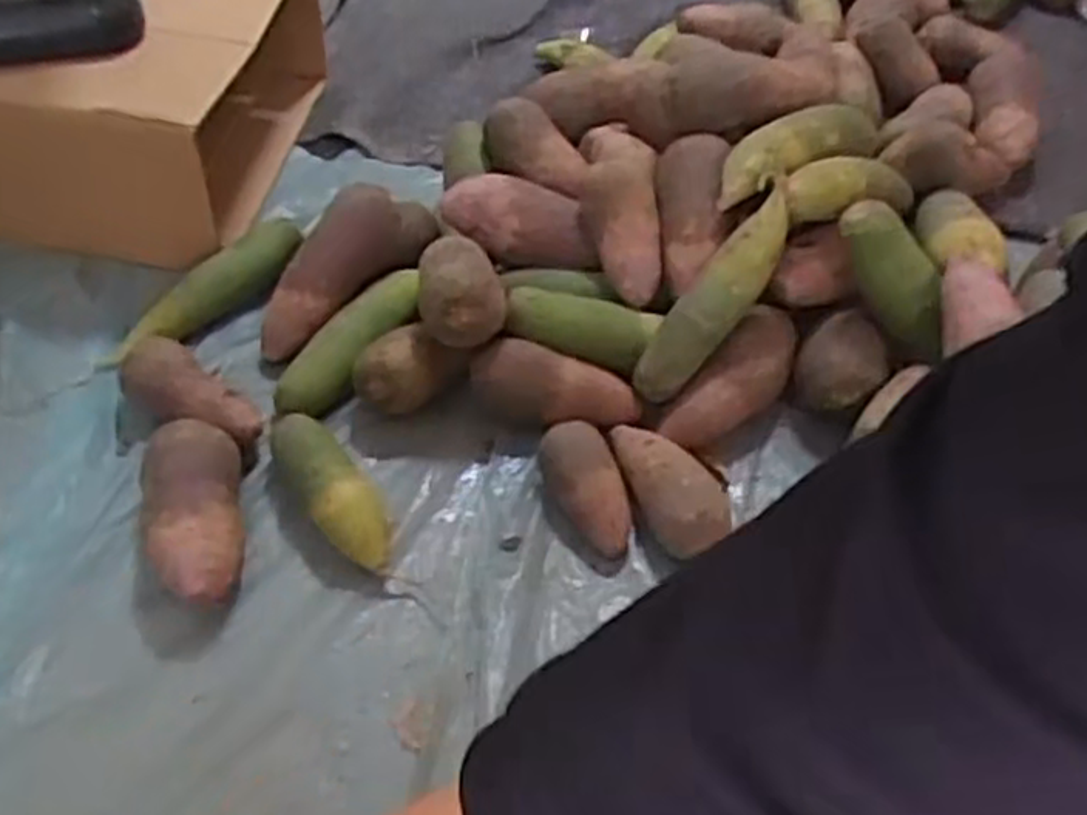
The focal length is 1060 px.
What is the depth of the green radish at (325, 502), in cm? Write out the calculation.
Endpoints: (275, 418), (390, 560)
Real size ≈ 14.2 cm
Apparent size = √((390 - 275)² + (560 - 418)²) = 183 px
Depth = focal length × real size / apparent size = 1060 × 14.2 / 183 = 82.3 cm
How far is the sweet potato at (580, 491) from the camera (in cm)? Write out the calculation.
Endpoints: (557, 424), (617, 560)
Real size ≈ 11.7 cm
Apparent size = √((617 - 557)² + (560 - 424)²) = 149 px
Depth = focal length × real size / apparent size = 1060 × 11.7 / 149 = 83.2 cm
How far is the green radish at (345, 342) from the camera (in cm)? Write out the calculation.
Endpoints: (412, 269), (291, 413)
Real size ≈ 16.2 cm
Apparent size = √((412 - 291)² + (413 - 269)²) = 188 px
Depth = focal length × real size / apparent size = 1060 × 16.2 / 188 = 91.3 cm
